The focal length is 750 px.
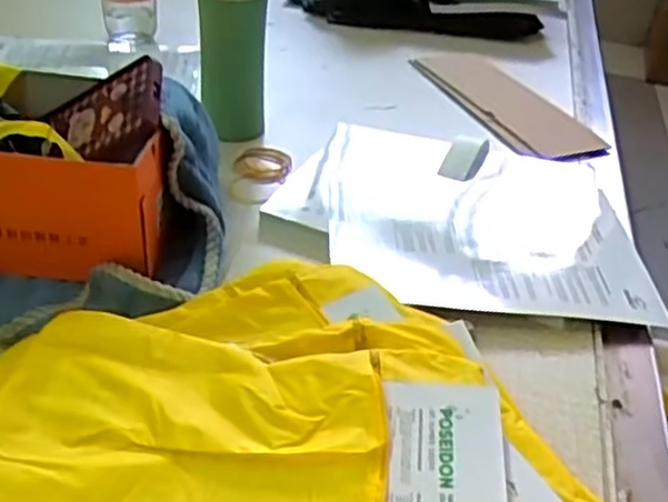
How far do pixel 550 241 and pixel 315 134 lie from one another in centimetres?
34.6

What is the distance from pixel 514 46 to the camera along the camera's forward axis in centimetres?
126.1

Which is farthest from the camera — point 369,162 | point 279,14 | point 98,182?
point 279,14

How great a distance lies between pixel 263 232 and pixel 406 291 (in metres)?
0.146

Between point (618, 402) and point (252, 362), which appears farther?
point (618, 402)

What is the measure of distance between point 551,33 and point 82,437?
44.01 inches

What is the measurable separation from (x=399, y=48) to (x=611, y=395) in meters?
0.727

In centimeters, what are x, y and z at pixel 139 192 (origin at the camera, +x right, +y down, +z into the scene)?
(-14.4, -4.3, 55.8)

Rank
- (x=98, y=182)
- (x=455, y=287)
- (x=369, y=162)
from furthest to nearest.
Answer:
(x=369, y=162) → (x=455, y=287) → (x=98, y=182)

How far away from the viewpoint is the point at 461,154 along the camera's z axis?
2.710 ft

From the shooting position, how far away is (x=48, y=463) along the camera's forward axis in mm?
425

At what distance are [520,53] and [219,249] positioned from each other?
78.8 cm

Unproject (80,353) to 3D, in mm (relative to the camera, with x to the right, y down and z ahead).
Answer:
(-167, 68, 492)

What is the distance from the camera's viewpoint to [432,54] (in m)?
1.140

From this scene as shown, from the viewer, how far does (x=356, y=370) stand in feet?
1.566

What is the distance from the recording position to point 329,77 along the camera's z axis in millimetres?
1003

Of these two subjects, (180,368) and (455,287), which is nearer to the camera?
(180,368)

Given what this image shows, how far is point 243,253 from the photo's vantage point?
2.206 ft

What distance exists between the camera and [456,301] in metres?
0.624

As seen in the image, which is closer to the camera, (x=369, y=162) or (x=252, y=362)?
(x=252, y=362)

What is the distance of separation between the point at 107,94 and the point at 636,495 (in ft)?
1.618

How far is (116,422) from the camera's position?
453mm

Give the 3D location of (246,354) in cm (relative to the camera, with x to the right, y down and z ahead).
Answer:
(-5.9, 7.0, 50.1)
